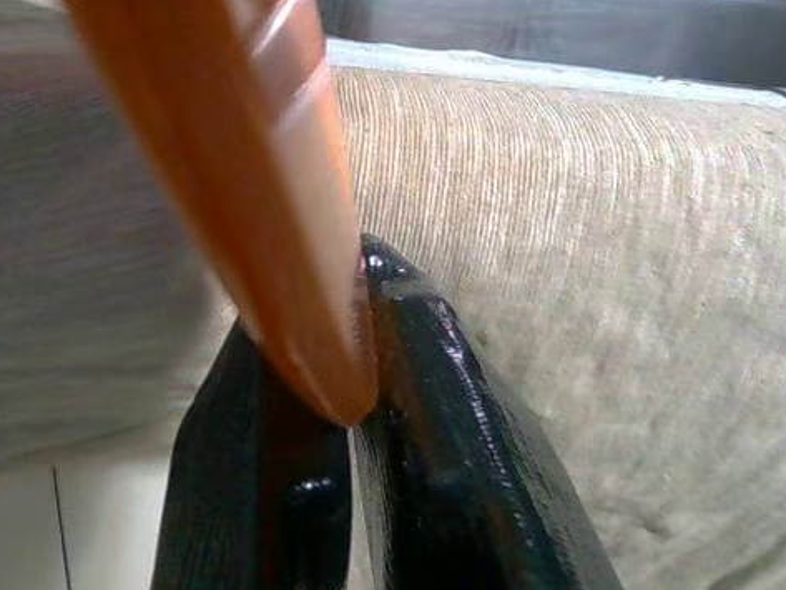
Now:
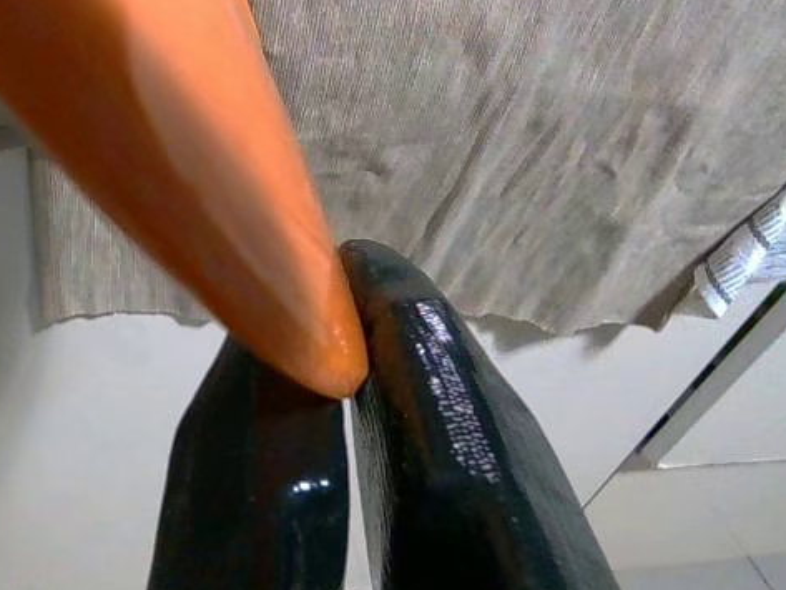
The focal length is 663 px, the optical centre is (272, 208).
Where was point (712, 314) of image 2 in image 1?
out of view
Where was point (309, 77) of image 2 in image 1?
[589, 438]
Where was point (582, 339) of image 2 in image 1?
out of view
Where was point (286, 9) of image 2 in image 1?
[572, 371]
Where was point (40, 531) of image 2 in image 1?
out of view
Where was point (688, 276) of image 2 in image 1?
out of view
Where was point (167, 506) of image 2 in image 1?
on the gripper
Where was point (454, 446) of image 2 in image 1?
on the gripper
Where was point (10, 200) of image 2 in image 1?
hidden
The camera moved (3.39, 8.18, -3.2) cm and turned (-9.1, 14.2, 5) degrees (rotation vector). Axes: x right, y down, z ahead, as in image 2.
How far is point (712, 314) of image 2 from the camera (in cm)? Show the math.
Same point in image 1: out of view, so can't triangulate
Depth by eye ≈ 40.5 cm
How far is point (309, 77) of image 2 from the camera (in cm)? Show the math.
Same point in image 1: (589, 438)
Lens distortion: small
With the camera's turn undone = (589, 438) rotated by (9.1, -14.2, -5) degrees = (409, 293)
Disparity in y = 293 - 77 = 216 px
Pixels from centre = 293 - 208 = 85 px
Depth = (focal length · move down - pixels from centre · move ahead) / disparity = (663 · 8.18 - 85 · (-3.2)) / 216 = (5423.34 - (-272)) / 216 = 5695.34 / 216 = 26.4 cm
